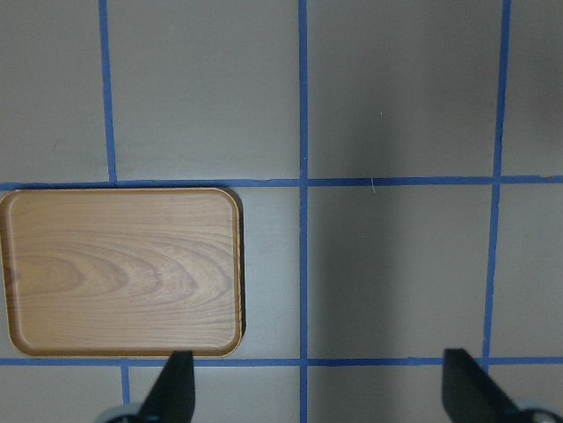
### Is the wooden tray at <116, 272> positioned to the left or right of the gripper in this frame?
Left

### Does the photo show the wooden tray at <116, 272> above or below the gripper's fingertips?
Above

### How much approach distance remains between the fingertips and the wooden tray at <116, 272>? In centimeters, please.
37.0 cm

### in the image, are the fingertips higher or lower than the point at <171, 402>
Higher

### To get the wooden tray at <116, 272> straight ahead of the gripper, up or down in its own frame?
Down

